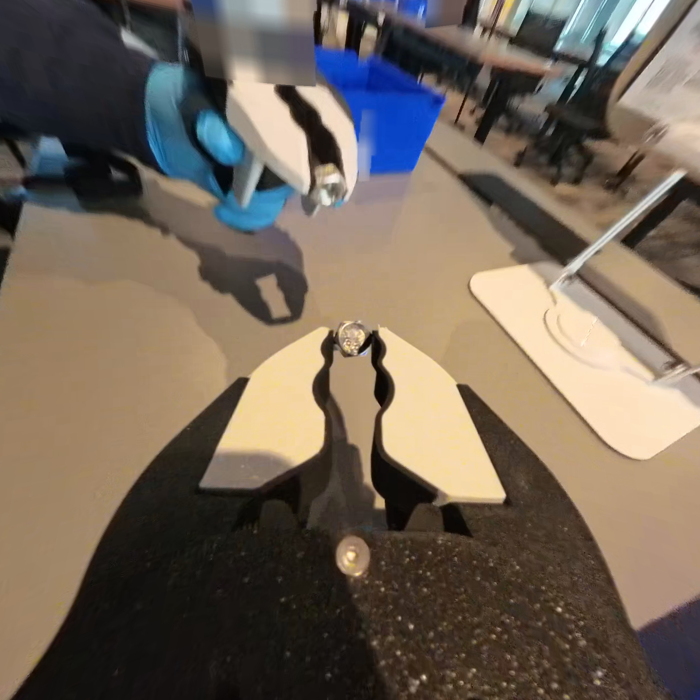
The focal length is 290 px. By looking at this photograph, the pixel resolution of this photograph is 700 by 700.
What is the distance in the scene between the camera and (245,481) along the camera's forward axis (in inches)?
2.57

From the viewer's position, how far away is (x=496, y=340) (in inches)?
11.46

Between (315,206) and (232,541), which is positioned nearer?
(232,541)

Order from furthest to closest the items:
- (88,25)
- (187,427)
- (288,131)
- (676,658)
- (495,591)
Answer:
(88,25) > (676,658) > (288,131) > (187,427) > (495,591)

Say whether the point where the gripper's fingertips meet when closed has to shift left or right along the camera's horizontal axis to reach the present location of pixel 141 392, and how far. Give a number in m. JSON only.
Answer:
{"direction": "left", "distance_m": 0.143}

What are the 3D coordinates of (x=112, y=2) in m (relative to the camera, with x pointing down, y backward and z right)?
(-1.204, -1.018, -0.824)

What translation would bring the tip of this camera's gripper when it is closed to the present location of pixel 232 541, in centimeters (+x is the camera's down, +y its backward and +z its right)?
(4.2, 9.3, -2.1)

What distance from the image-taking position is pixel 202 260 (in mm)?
287

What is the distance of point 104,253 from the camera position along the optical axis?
270mm

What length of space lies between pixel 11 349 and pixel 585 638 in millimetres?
314

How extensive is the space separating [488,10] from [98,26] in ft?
23.02

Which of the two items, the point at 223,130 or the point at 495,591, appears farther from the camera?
the point at 223,130

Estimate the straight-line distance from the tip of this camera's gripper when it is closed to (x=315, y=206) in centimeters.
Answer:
10.3

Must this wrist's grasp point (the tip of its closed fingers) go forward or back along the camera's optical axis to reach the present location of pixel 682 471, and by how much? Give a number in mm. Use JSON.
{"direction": "forward", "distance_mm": 93}

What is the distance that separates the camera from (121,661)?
39mm

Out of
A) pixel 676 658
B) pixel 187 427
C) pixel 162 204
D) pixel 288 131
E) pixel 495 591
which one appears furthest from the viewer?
pixel 162 204

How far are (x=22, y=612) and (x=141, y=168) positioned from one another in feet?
1.43

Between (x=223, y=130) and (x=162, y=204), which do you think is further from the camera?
(x=162, y=204)

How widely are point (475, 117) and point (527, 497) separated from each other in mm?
5049

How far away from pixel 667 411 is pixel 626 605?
0.605 feet

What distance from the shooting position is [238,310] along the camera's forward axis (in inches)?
10.12

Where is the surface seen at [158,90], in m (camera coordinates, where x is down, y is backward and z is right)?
(-0.175, -0.199, -0.130)

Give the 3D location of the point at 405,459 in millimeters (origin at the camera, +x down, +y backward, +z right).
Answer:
(27, -71, 13)

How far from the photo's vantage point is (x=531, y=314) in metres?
0.32

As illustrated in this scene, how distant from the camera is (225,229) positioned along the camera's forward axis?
32.3cm

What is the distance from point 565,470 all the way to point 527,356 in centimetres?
10.6

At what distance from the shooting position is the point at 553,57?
3186mm
